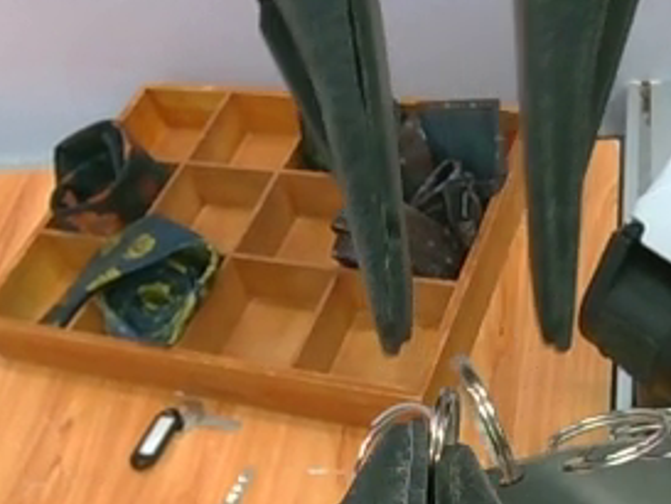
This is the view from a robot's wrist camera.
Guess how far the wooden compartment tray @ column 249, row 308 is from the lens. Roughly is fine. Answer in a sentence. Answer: The wooden compartment tray @ column 249, row 308 sits 28 inches from the camera.
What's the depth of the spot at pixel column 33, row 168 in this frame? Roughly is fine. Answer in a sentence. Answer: In camera coordinates, the spot at pixel column 33, row 168 has a depth of 37 inches.
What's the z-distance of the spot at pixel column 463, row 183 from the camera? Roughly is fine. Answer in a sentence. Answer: The camera sees the spot at pixel column 463, row 183 at a depth of 25 inches.
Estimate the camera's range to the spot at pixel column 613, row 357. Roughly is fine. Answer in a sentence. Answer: The picture puts the spot at pixel column 613, row 357 at a depth of 18 inches.
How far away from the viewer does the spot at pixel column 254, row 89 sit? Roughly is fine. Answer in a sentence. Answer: The camera sees the spot at pixel column 254, row 89 at a depth of 32 inches.
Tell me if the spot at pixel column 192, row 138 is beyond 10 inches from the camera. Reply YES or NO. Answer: YES
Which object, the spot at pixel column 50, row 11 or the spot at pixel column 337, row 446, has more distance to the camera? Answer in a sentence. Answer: Measured from the camera, the farther of the spot at pixel column 50, row 11 and the spot at pixel column 337, row 446 is the spot at pixel column 50, row 11.
